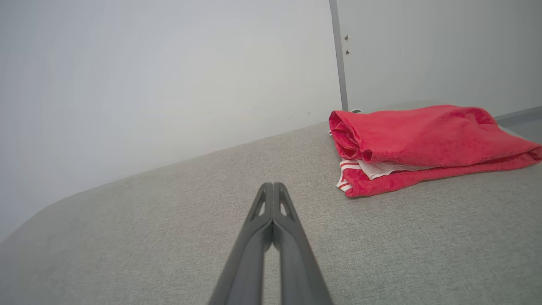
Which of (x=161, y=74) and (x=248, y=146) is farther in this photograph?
(x=161, y=74)

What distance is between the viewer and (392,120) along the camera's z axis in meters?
0.279

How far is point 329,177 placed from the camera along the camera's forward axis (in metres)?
0.278

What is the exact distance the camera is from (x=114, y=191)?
453mm

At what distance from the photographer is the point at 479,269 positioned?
0.155m

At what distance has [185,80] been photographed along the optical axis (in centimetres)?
57.9

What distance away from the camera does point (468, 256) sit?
0.164m

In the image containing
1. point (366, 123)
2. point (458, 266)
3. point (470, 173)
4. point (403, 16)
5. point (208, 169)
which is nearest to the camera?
point (458, 266)

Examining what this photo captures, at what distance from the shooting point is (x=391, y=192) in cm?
23.3

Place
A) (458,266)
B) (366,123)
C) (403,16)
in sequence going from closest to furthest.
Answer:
(458,266) < (366,123) < (403,16)

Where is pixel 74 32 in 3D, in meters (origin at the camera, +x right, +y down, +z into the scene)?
(-0.499, -0.348, 0.504)

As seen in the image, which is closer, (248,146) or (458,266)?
(458,266)

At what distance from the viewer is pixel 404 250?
182 millimetres

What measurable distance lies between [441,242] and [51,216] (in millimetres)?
722

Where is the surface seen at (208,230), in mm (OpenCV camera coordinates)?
(-79, 78, 264)

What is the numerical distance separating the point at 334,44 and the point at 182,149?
552 mm

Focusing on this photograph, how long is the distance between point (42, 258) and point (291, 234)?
47.6 cm

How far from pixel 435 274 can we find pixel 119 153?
2.804 feet

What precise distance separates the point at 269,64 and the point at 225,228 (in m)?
0.471

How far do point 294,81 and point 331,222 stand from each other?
0.473 metres

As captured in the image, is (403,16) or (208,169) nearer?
(208,169)

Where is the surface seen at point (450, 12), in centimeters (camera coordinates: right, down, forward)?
(50.4, -43.4, 54.8)

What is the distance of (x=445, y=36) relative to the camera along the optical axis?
0.580 metres
